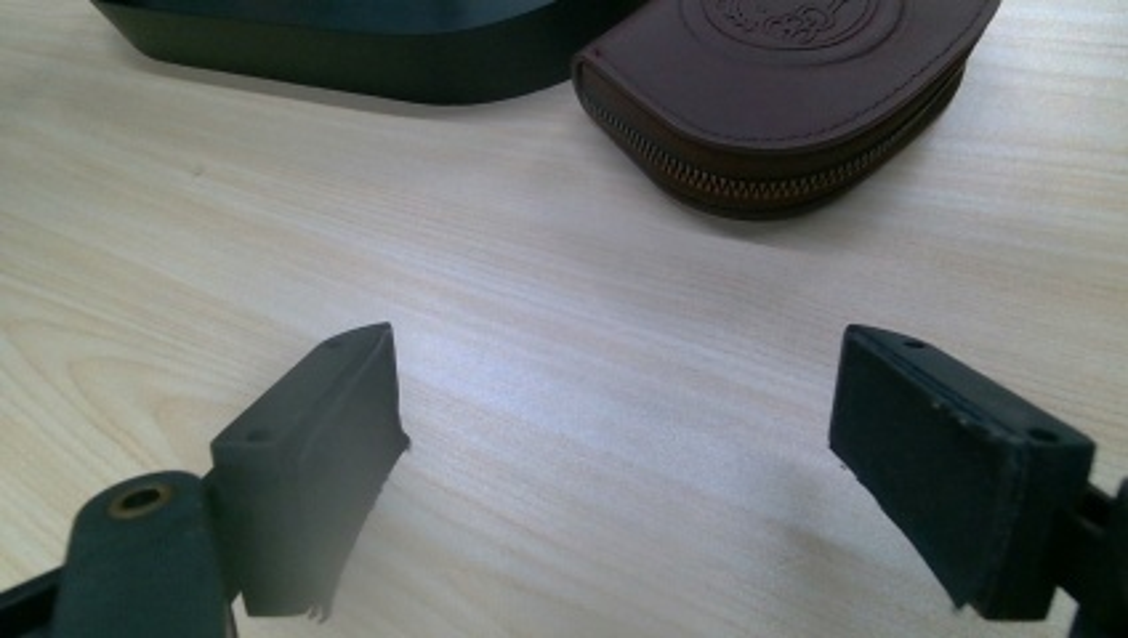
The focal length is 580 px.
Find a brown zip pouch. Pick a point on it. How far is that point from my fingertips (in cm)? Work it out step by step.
Where the fingertips would meet: pixel (608, 352), depth ≈ 11.2 cm
Brown zip pouch: pixel (756, 99), depth ≈ 14.6 cm
Forward = object depth − fingertip depth = 14.6 − 11.2 = 3.4 cm
Right of the fingertips ≈ 4.0 cm
Down from the fingertips ≈ -6.2 cm
Total distance = √(forward² + right² + down²) = √(3.4² + 4.0² + (-6.2)²) = 8.1 cm
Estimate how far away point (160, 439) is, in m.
0.163
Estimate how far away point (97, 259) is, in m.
0.207
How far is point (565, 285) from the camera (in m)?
0.163
